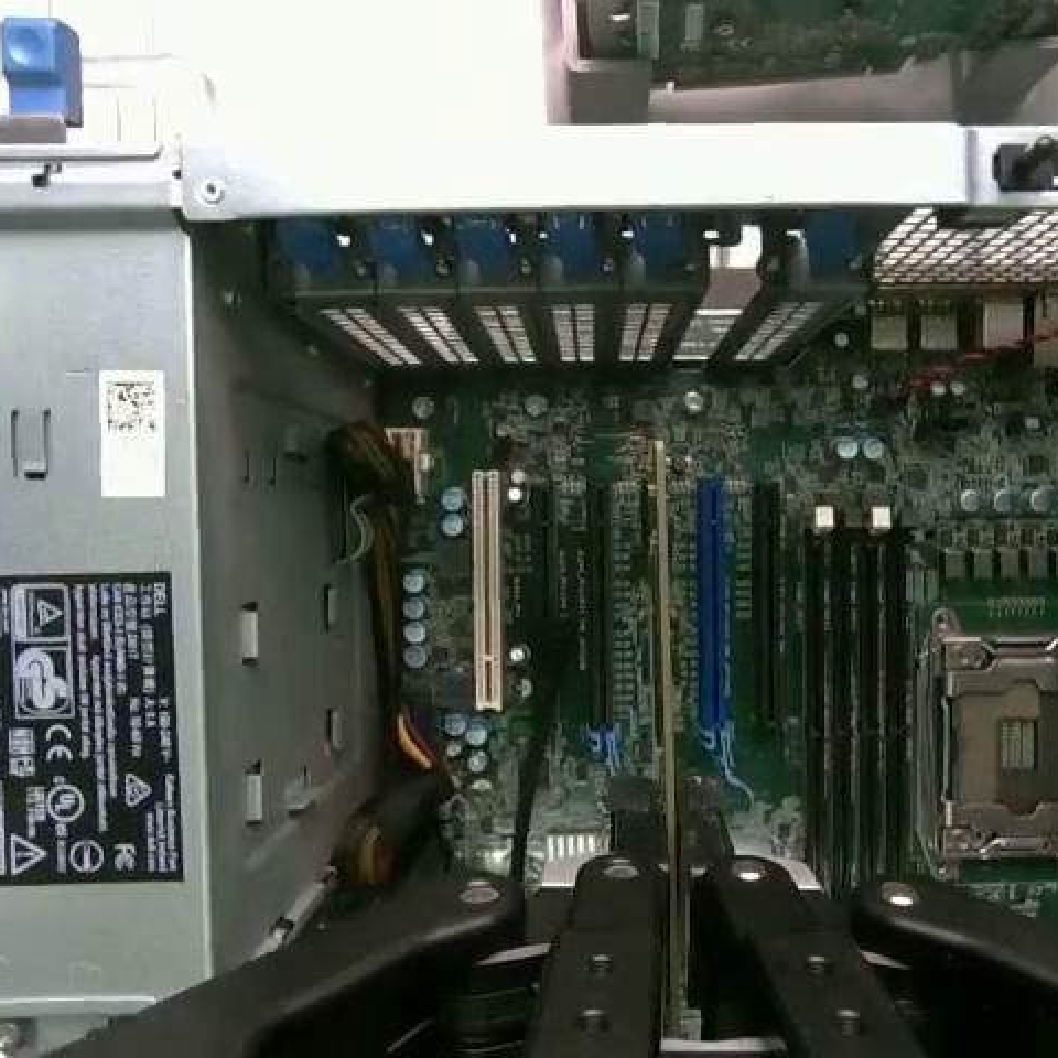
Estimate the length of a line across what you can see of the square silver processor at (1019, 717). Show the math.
Physical size: about 8.3 cm
Edges: (1019, 638), (1019, 858)
Size in pixels = 858 - 638 = 220 px
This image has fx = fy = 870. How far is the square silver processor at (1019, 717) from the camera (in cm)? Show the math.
Distance = focal length * physical size / size in pixels = 870 * 8.3 / 220 = 32.8 cm
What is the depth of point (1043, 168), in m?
0.17
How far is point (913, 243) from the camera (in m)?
0.25
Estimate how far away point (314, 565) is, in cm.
25.3
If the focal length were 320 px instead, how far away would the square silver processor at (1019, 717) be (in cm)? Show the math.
Distance = focal length * physical size / size in pixels = 320 * 8.3 / 220 = 12.1 cm
